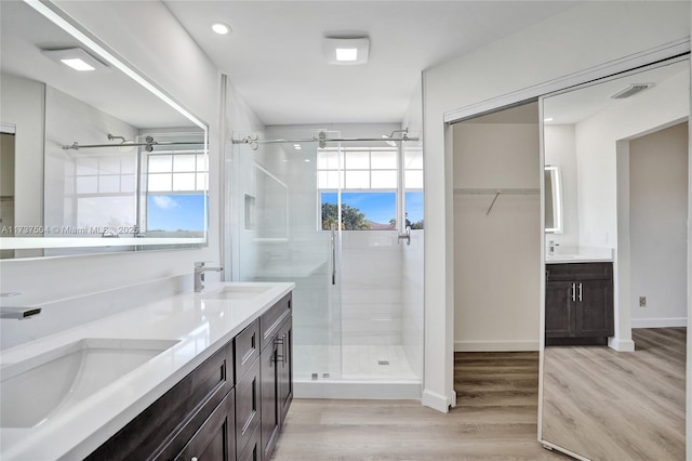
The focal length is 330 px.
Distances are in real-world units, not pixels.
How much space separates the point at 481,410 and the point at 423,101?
2323mm

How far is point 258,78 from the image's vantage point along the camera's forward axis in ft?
8.66

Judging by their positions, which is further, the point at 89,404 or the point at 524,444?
the point at 524,444

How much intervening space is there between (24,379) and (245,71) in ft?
7.60

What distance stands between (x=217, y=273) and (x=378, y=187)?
1.82 metres

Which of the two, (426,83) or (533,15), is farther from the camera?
(426,83)

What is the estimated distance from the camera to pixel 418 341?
2.71 meters

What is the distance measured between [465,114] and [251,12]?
150 cm

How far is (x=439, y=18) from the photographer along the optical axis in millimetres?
1941

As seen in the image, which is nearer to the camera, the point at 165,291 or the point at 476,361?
the point at 165,291

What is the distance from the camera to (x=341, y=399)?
2.61m

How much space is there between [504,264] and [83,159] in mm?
3554

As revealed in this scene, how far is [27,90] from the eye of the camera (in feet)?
3.36

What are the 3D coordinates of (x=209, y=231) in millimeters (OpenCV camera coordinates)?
(-928, 4, 2268)

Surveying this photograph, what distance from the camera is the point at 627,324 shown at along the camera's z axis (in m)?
1.90

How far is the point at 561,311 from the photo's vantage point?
2031mm

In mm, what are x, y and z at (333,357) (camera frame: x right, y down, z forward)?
(-104, 1066, 2805)

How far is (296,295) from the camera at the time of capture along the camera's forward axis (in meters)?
2.94

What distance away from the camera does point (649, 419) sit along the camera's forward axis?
1.71 m

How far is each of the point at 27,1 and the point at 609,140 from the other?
265cm

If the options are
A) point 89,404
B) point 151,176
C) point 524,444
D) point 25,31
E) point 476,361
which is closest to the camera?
point 89,404

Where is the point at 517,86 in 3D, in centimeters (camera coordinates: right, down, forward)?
(108, -91, 210)

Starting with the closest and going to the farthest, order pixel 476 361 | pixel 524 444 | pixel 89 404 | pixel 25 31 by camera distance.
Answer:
pixel 89 404, pixel 25 31, pixel 524 444, pixel 476 361
